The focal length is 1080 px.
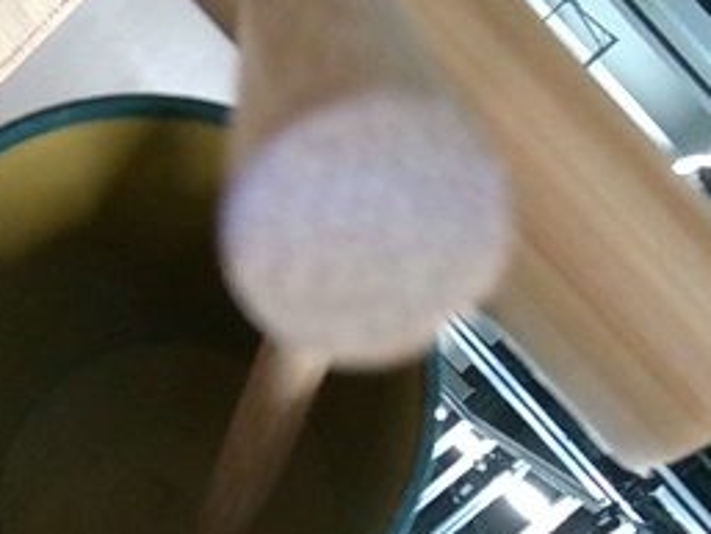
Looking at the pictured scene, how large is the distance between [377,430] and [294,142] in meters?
0.09

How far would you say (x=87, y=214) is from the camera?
0.504 feet

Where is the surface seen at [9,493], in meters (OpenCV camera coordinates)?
(-0.058, 0.038, 0.171)

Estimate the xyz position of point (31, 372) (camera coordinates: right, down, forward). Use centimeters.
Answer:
(-5.3, 1.7, 17.1)

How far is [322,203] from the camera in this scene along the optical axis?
0.235 feet

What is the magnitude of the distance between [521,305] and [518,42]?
2.5 cm

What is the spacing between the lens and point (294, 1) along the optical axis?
8.6cm

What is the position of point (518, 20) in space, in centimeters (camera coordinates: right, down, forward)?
(1.5, -2.3, 11.2)

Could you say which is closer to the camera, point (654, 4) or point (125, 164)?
point (125, 164)

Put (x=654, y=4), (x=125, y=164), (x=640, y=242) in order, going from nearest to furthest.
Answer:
(x=640, y=242) < (x=125, y=164) < (x=654, y=4)

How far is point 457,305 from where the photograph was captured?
0.07 m

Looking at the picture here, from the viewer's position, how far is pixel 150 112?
14.1 centimetres

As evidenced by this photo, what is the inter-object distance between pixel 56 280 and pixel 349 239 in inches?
3.91

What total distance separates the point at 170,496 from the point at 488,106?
3.59 inches

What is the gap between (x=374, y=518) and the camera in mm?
145

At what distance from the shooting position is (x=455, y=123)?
7.4 cm

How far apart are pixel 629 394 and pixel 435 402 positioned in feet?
0.10

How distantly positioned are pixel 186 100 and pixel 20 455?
7.1cm

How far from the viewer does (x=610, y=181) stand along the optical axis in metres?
0.11

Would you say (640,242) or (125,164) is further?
(125,164)

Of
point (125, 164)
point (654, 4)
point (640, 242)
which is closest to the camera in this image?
point (640, 242)

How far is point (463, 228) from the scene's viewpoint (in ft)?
0.24
